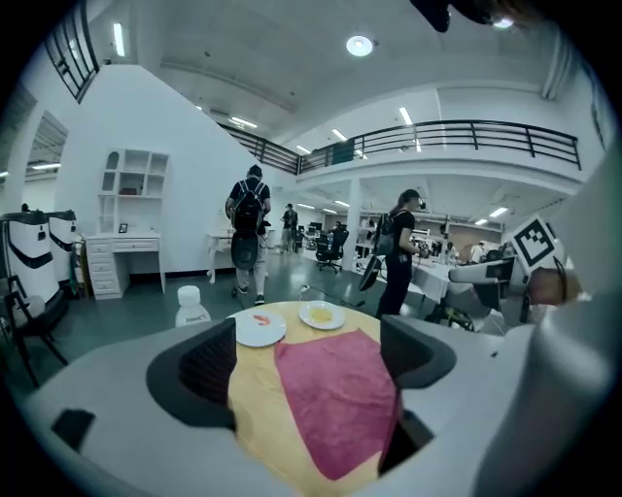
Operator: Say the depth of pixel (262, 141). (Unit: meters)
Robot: approx. 3.95 meters
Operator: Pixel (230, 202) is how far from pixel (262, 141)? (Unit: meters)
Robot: approx. 3.74 meters
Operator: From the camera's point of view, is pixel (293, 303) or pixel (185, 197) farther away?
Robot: pixel (185, 197)
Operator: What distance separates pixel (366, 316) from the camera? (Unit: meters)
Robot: approx. 0.47 meters
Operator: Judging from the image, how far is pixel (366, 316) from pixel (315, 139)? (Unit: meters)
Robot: approx. 8.06 meters
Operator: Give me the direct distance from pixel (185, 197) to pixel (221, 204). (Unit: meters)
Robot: approx. 0.61 meters
